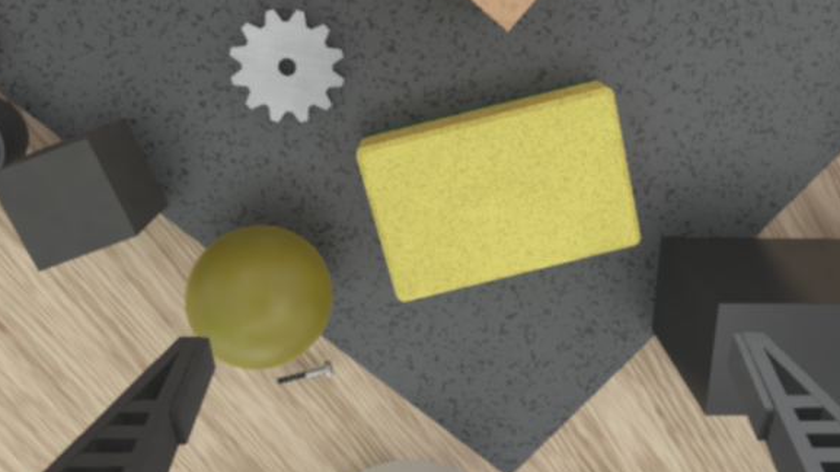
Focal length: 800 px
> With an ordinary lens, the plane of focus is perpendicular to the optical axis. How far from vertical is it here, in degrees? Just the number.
71
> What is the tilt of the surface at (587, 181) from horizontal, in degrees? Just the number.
0
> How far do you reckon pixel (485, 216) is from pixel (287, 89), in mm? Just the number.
93
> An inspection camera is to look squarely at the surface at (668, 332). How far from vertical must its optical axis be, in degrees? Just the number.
90
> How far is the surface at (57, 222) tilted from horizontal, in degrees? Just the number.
0
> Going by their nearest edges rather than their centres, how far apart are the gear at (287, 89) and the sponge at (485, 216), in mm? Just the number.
18
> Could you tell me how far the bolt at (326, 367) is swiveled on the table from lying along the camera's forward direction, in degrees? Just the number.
75
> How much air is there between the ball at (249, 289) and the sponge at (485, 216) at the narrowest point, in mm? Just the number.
23
